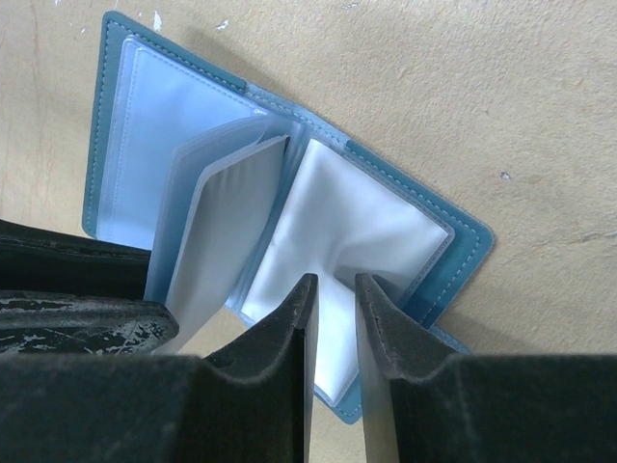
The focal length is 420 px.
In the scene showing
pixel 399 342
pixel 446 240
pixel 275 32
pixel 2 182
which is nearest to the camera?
pixel 399 342

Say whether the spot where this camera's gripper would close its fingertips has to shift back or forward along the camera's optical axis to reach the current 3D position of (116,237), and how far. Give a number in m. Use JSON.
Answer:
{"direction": "forward", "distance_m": 0.044}

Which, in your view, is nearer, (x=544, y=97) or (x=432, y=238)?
(x=544, y=97)

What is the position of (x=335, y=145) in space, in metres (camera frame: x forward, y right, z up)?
(0.145, 0.010, 0.030)

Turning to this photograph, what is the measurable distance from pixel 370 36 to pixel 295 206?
6.3cm

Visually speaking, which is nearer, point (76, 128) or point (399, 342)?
point (399, 342)

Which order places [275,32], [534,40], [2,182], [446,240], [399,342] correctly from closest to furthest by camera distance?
1. [399,342]
2. [534,40]
3. [446,240]
4. [275,32]
5. [2,182]

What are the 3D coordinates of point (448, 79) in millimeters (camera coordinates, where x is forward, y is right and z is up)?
(121, 41, 45)

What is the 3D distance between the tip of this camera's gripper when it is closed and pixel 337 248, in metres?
0.01

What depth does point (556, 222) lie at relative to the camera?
115mm

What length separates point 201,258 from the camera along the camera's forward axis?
0.12m

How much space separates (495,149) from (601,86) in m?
0.03

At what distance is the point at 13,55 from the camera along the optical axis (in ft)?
0.82

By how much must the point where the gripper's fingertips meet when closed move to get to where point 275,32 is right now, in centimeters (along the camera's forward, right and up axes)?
(0.1, -2.2, 8.8)

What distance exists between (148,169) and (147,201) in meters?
0.01

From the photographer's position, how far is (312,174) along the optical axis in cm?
15.0

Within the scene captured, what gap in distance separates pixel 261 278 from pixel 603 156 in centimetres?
12.8

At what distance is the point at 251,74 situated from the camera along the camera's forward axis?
0.527 ft

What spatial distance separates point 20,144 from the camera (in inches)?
10.80

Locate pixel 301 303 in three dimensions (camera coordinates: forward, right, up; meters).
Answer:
(0.112, -0.002, -0.019)

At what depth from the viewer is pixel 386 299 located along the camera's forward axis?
113 millimetres

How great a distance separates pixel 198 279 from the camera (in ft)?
0.42

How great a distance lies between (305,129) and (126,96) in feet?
0.23

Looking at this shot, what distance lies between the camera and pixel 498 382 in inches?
1.24

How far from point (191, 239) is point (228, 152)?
1.20 inches

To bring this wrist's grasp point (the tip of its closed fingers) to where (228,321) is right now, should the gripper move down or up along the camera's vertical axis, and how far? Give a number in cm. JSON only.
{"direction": "down", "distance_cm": 2.7}
